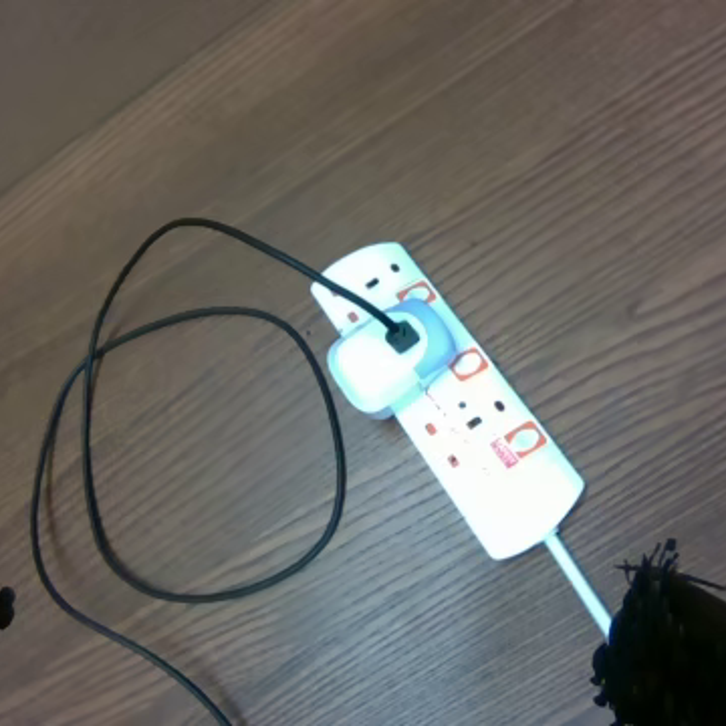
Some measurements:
Is my end effector aligned on the white adapter at (432, 384) inside 5 centimetres? Answer yes or no.
Answer: No
The white adapter at (432, 384) — how far ahead of the fingertips along the approach axis in centimeters?
Answer: 27.2 centimetres in the pointing direction.
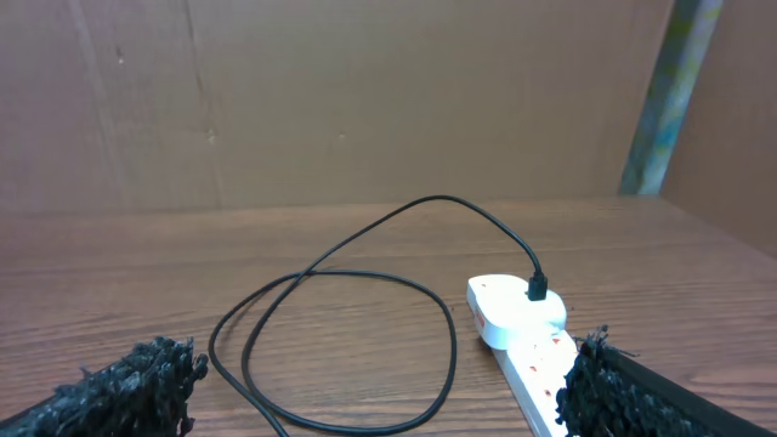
The white adapter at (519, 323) — how far ahead of the fingertips along the approach axis in centimeters?
Answer: 17.3 centimetres in the pointing direction.
